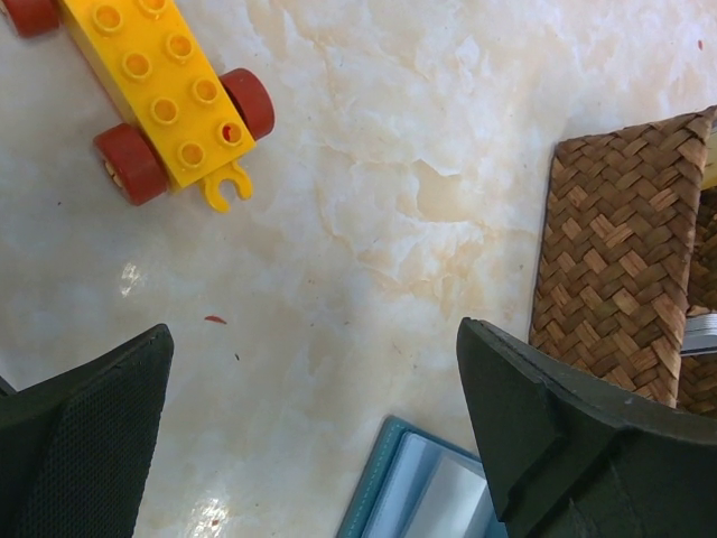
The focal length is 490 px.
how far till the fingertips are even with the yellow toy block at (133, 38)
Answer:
3.0 in
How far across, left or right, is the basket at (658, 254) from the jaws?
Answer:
6.0 in to the right
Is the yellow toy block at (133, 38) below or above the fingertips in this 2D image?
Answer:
Above
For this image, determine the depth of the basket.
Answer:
8.5 in
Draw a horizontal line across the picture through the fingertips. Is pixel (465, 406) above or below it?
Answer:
Below
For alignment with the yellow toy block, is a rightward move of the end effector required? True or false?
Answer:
False
